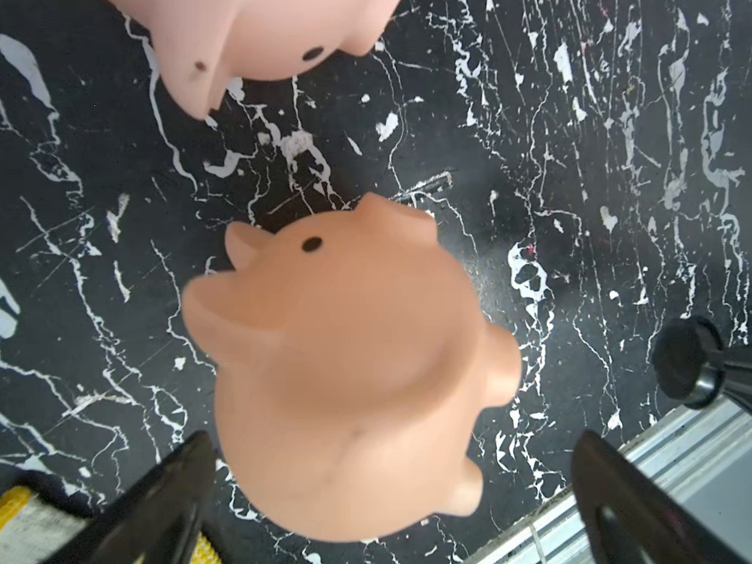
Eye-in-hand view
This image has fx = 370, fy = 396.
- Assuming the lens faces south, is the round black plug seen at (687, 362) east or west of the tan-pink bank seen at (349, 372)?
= west
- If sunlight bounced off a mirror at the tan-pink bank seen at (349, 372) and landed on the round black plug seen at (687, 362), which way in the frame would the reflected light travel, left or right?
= right
